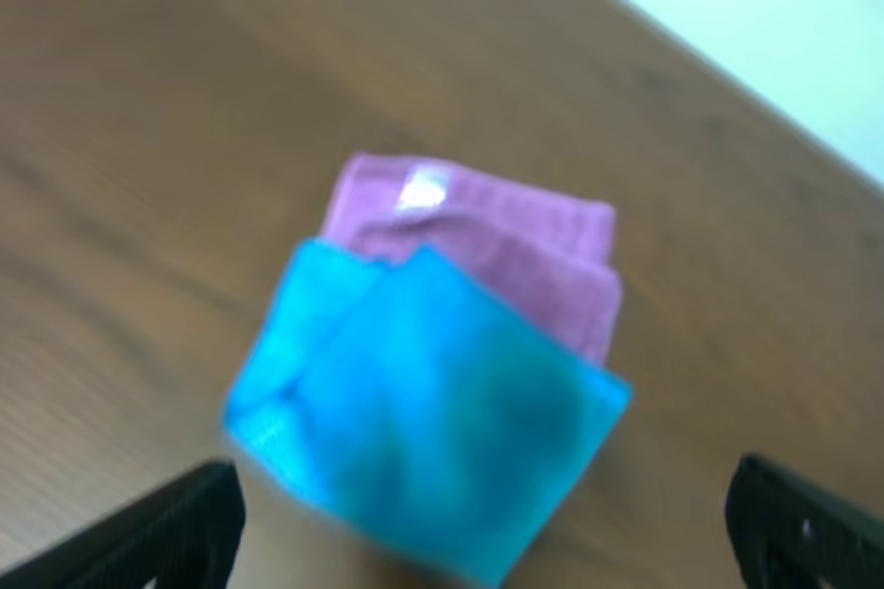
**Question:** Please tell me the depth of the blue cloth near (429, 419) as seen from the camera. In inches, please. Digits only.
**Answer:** 9.6

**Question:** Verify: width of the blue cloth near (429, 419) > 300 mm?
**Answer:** no

